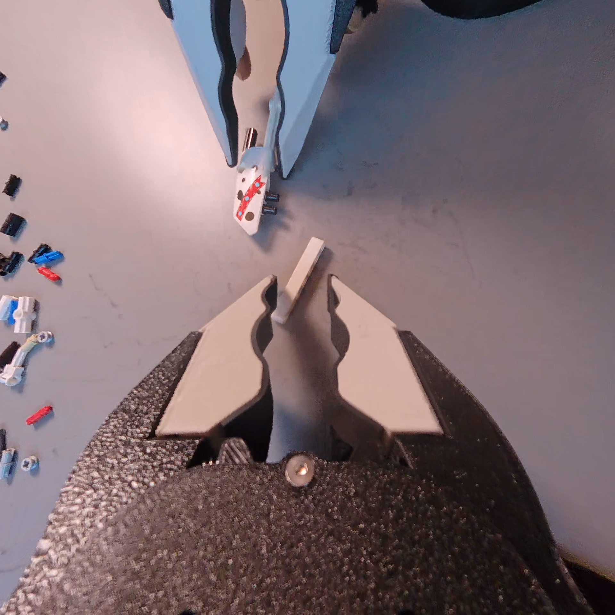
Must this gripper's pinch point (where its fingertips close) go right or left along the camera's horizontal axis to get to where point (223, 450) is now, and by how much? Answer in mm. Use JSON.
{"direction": "left", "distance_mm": 19}

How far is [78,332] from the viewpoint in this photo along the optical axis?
0.172 m

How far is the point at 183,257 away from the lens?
6.72 inches

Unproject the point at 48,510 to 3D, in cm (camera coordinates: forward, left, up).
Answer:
(15.5, 15.6, -12.2)

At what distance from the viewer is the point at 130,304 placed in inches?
6.70

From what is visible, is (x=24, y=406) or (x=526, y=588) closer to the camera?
(x=526, y=588)

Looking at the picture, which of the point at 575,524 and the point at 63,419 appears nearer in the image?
the point at 575,524

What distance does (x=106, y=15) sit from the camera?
21.2 centimetres

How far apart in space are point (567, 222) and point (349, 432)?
0.170m

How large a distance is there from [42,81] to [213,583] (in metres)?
0.347

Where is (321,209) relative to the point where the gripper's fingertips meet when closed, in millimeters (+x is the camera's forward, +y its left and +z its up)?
(11, -9, 48)

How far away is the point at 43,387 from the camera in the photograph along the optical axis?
168 millimetres

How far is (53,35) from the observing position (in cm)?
21.6

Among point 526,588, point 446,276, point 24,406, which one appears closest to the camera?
point 526,588

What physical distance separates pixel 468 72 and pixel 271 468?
0.239m

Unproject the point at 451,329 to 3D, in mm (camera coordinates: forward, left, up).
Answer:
(143, -80, -12)

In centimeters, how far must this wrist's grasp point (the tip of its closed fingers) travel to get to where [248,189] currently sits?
6.7

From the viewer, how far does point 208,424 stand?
0.211 feet

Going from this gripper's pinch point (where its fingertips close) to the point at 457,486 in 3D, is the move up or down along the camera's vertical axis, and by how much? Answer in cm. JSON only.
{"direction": "down", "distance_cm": 5.2}

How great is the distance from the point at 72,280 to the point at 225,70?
0.540ft

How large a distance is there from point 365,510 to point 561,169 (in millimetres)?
204

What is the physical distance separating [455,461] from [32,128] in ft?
1.110

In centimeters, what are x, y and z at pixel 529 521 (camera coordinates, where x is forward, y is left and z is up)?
(4.9, -4.2, -4.0)

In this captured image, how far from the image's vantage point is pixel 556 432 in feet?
0.423

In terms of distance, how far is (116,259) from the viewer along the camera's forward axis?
17.7cm

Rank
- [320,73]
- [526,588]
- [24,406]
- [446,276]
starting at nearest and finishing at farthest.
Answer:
[526,588] → [320,73] → [446,276] → [24,406]

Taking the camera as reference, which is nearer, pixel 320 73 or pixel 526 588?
pixel 526 588
